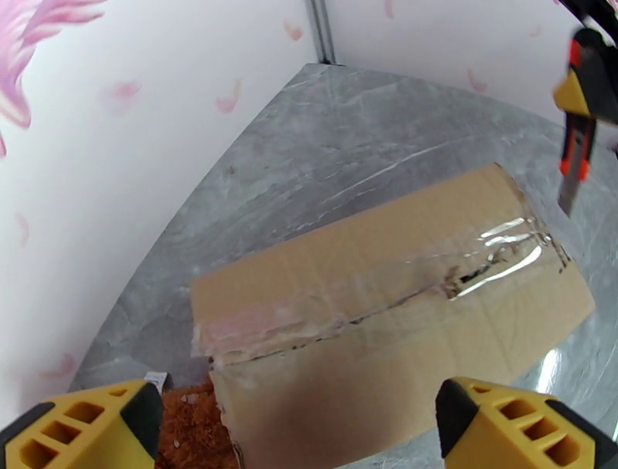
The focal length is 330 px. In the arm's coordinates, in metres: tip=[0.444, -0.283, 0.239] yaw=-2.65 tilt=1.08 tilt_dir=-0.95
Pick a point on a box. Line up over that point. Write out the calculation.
Box: at (333, 332)
Where the gripper would land: (334, 411)
Error right in the picture: about 0.001 m
Error up in the picture: about 0.042 m
Picture right, in the arm's axes = (cos(yaw), sin(yaw)) = (cos(-2.65), sin(-2.65)) = (-0.882, -0.472)
Picture up, in the arm's axes = (-sin(yaw), cos(yaw)) = (0.472, -0.882)
Move = error right * picture right + error up * picture up = 0.001 * (-0.882, -0.472) + 0.042 * (0.472, -0.882) = (0.019, -0.038) m
Target = tip + move = (0.444, -0.283) + (0.019, -0.038) = (0.463, -0.321) m
Length of the move = sqrt(0.019^2 + (-0.038)^2) = 0.042 m
Already lined up (within 0.02 m)? 0.042 >= 0.02, so no
